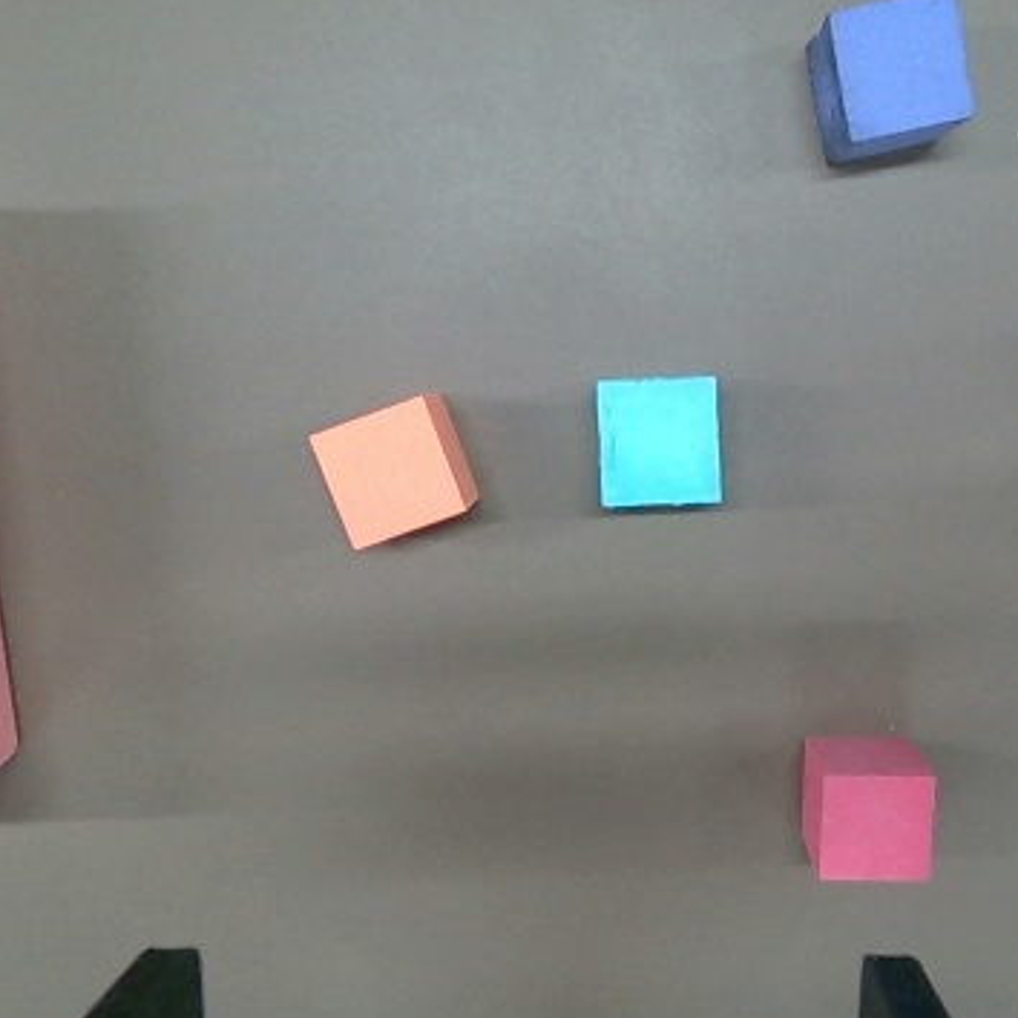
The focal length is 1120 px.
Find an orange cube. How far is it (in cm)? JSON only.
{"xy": [398, 473], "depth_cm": 54.2}
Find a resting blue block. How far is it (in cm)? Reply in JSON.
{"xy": [890, 58], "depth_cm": 50.9}
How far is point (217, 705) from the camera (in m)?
0.627
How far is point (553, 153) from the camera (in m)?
0.571
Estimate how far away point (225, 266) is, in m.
0.582
